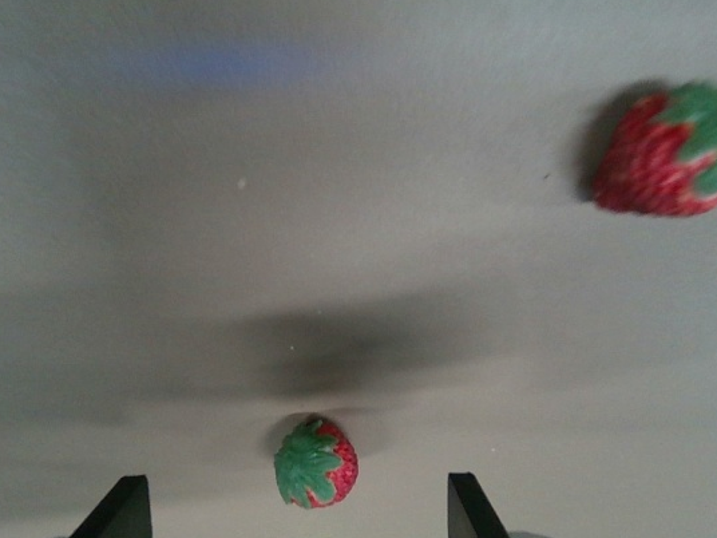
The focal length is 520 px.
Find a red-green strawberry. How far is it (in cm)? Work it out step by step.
Pixel: (680, 158)
Endpoints: (674, 90), (674, 216)
Span in the image = 216 - 90 = 126 px
Physical span ≈ 3.0 cm
Depth = focal length × physical span / span in the image = 520 × 3.0 / 126 = 12.4 cm
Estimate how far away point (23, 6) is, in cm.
11.3
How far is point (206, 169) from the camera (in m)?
0.14
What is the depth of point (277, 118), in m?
0.13
